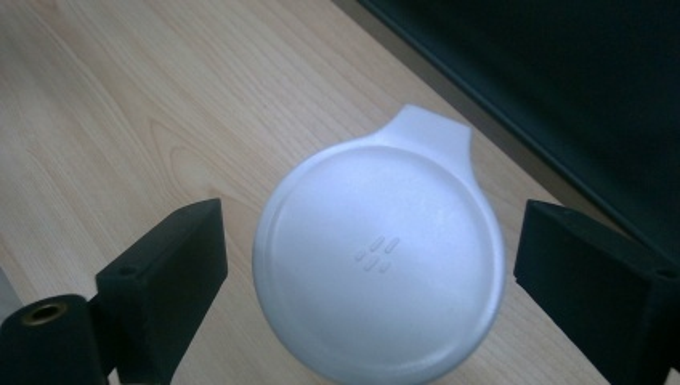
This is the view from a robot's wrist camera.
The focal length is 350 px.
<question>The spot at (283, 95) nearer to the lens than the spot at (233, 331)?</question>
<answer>no</answer>
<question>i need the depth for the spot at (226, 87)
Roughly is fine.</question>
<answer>355 mm</answer>
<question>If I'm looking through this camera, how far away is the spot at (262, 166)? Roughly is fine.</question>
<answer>323 mm</answer>
